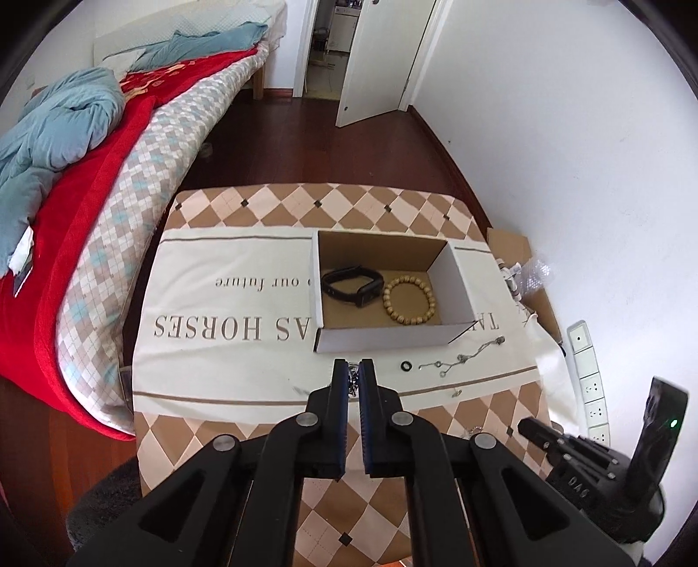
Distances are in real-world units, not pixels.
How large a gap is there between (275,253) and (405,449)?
0.33 m

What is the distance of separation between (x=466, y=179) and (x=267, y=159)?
41.66 inches

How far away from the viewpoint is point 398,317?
339mm

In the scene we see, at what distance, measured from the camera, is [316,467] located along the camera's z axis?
0.202 ft

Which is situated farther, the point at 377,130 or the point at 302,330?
the point at 377,130

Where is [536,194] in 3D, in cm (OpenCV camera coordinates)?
(73.4, -40.2, 81.7)

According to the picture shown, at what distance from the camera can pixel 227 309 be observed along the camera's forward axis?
0.30 metres

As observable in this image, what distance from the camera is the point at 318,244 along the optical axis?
1.030 feet

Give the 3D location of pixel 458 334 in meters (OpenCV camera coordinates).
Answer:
(0.131, 0.047, 0.307)

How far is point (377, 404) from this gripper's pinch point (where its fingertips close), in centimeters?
4.7

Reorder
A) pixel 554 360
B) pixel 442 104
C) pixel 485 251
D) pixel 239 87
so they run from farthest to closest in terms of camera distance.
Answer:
pixel 442 104, pixel 239 87, pixel 554 360, pixel 485 251

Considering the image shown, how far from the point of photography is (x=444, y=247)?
1.132ft

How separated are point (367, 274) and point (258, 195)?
23.1 cm

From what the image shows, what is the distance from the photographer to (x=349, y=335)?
26.0 cm

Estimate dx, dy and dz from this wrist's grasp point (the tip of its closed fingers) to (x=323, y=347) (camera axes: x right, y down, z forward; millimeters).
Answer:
(-29, 22, 157)

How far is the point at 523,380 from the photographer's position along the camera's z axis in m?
0.34

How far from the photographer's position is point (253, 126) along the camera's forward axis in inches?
52.24

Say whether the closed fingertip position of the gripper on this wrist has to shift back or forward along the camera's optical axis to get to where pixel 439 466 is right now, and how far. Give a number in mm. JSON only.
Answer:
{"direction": "back", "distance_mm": 77}

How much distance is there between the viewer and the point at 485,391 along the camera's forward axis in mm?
318

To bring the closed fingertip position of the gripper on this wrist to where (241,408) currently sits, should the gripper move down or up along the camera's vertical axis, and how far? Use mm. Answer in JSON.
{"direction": "down", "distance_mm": 86}

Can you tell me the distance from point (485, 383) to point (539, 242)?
32.07 inches

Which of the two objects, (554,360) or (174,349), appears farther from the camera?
(554,360)

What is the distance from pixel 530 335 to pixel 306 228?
0.73 metres

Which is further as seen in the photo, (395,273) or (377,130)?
(377,130)

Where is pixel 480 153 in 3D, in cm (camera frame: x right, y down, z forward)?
(67.1, -74.0, 113.4)

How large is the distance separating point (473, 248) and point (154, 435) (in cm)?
56.1

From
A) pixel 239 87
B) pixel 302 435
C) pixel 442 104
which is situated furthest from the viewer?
pixel 442 104
